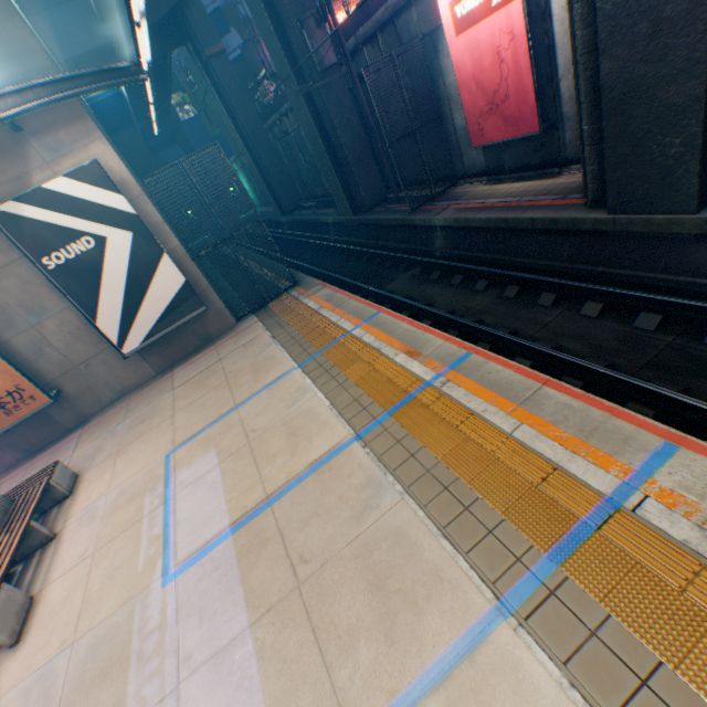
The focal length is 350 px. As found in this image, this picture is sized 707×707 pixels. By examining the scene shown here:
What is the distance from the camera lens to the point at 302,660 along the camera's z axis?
336 centimetres

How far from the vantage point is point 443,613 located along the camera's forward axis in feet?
10.4

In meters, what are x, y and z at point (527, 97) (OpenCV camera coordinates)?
(4.67, -6.86, 9.48)

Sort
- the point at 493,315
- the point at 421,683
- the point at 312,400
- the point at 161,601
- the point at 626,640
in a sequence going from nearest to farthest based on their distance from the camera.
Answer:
the point at 626,640 → the point at 421,683 → the point at 161,601 → the point at 312,400 → the point at 493,315

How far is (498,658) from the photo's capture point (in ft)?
9.16

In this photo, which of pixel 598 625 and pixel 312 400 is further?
pixel 312 400

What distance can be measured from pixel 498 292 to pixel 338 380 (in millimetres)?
5173

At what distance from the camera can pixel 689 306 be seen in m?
5.94

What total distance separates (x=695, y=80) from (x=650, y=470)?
19.6 ft

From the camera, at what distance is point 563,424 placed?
4.16 metres

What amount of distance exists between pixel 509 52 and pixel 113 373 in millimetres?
14395

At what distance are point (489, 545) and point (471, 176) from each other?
45.0 ft

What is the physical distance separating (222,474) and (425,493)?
144 inches

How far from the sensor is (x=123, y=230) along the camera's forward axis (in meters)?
9.20

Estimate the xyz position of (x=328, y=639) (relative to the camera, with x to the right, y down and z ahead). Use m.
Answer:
(-0.24, 2.75, 3.41)

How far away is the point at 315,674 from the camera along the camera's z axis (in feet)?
10.6

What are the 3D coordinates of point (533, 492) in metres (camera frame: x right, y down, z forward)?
(1.88, 1.45, 3.70)

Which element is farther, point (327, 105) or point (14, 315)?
point (327, 105)

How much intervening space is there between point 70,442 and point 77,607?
666 cm

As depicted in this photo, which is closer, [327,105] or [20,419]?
[20,419]

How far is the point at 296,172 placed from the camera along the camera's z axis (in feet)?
93.6

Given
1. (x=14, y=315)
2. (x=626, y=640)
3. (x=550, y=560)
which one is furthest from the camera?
(x=14, y=315)

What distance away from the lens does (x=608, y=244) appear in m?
7.74
